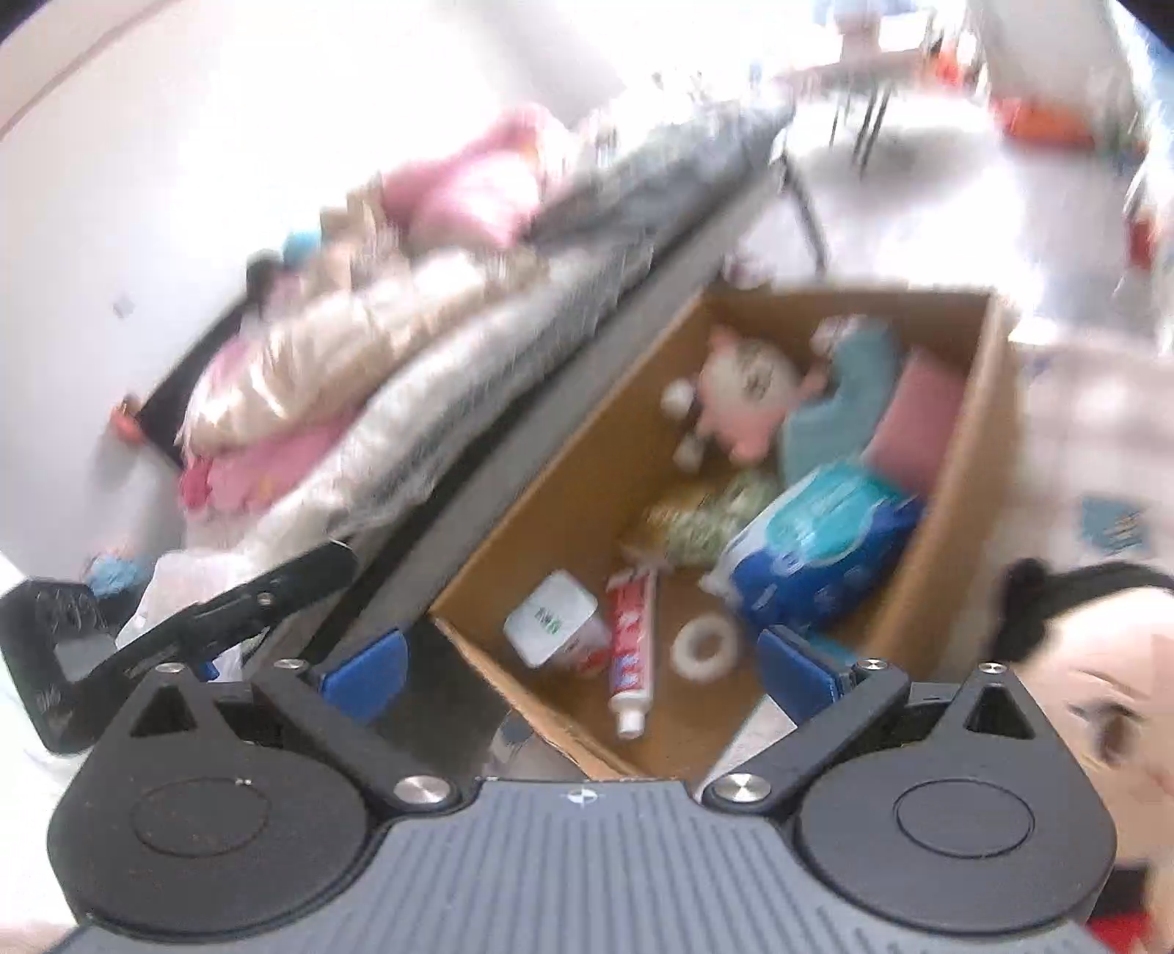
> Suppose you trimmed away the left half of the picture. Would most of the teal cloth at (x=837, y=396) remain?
yes
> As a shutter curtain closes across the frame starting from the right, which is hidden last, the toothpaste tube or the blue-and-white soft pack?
the toothpaste tube
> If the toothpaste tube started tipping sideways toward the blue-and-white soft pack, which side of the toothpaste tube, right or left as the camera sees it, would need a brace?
right
